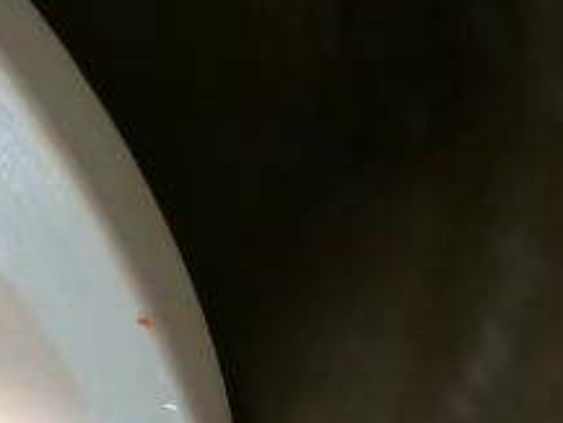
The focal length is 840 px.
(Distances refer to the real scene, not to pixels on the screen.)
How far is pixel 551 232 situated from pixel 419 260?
0.041ft

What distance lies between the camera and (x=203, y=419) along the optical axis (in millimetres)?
100

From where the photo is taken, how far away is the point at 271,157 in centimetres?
8.4

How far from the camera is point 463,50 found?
0.243ft

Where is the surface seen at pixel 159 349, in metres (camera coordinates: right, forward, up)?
(-0.014, 0.098, -0.016)

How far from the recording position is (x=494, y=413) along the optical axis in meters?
0.09

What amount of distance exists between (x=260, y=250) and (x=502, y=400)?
29mm

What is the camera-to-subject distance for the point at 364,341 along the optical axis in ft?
0.29

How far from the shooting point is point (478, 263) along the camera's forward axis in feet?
0.27

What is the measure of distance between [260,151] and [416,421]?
0.03m

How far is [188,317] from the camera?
96 millimetres

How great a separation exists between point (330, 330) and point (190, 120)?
2.7cm

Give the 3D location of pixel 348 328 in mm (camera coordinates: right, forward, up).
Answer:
(7, 89, -12)

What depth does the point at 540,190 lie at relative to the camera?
0.254ft

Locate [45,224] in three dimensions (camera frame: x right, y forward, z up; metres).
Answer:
(-0.028, 0.097, -0.002)

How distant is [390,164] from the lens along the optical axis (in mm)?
80

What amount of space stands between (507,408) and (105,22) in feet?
0.19
